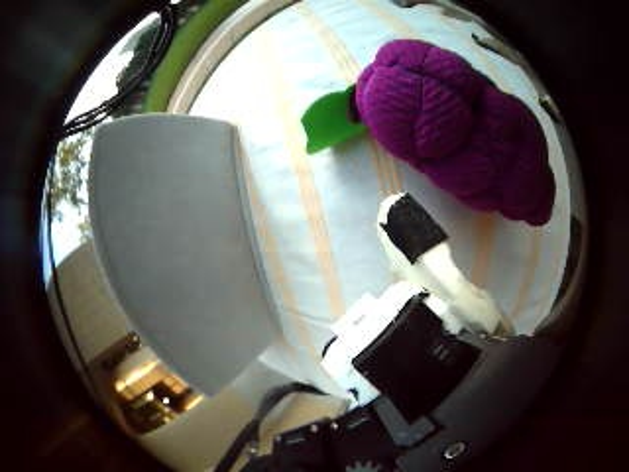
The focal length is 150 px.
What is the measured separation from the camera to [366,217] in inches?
4.15

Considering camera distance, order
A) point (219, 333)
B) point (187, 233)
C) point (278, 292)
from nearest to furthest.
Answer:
point (187, 233) < point (219, 333) < point (278, 292)

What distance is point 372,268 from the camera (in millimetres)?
115

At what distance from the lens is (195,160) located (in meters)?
0.108

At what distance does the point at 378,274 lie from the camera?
0.113m

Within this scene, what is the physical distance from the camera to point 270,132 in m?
0.123

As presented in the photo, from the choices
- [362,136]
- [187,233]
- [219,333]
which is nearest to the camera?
[362,136]

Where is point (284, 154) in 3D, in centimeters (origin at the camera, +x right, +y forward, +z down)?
(-2.5, 12.3, -7.0)

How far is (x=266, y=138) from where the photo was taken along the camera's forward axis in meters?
0.127

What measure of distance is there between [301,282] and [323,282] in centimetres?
2.8

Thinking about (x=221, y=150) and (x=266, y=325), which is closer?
(x=221, y=150)

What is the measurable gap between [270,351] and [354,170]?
0.420 metres

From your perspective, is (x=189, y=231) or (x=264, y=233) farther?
(x=264, y=233)

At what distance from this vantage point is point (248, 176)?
15.3 cm

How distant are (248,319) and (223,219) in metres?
0.130

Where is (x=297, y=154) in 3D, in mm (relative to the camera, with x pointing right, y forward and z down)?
(-12, 117, -66)

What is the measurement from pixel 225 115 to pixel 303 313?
0.924ft

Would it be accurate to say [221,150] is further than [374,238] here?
Yes

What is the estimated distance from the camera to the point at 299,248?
0.147 m

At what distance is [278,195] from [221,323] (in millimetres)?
154

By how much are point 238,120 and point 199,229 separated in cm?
13.0

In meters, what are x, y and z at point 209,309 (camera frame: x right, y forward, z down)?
(-0.107, 0.124, 0.080)

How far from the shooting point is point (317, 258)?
140 mm
